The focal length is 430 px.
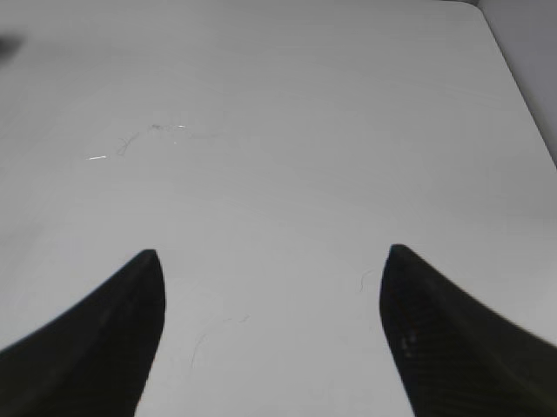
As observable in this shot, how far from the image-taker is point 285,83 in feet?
1.601

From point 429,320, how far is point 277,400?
23.1 centimetres

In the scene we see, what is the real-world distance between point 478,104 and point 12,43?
54.7 cm

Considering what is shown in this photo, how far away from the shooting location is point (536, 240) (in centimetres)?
37.3

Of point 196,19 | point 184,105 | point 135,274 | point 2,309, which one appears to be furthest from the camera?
point 196,19

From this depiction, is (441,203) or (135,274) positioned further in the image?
(441,203)

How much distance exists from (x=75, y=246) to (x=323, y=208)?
0.213 meters

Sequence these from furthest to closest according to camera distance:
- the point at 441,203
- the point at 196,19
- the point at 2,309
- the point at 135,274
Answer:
the point at 196,19, the point at 441,203, the point at 2,309, the point at 135,274

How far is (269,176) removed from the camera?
40.6 cm

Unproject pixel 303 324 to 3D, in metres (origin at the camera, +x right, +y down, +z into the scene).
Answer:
(0.017, 0.099, 0.322)

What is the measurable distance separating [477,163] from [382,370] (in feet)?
0.757

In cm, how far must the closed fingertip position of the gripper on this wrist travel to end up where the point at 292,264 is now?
23.3

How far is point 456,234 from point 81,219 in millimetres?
326

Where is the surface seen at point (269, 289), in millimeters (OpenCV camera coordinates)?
(-9, 77, 337)

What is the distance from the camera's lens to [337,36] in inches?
21.56

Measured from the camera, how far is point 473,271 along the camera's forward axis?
0.353m

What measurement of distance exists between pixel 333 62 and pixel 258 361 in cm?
35.6

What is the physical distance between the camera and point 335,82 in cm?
49.3

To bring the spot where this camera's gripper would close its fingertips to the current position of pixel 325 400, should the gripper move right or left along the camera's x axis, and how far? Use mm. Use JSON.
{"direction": "right", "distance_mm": 32}

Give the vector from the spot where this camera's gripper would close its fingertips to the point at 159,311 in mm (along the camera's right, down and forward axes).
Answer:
(-31, 6, -6)

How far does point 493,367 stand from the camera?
0.067 m

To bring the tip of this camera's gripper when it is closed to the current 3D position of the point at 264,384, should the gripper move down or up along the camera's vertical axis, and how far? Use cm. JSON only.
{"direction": "down", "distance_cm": 10.7}

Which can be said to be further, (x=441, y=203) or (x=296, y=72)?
(x=296, y=72)

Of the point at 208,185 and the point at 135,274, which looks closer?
the point at 135,274

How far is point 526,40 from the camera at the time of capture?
497 mm

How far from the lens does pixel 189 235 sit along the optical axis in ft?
1.197

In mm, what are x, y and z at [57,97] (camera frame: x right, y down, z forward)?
(-240, -102, 462)
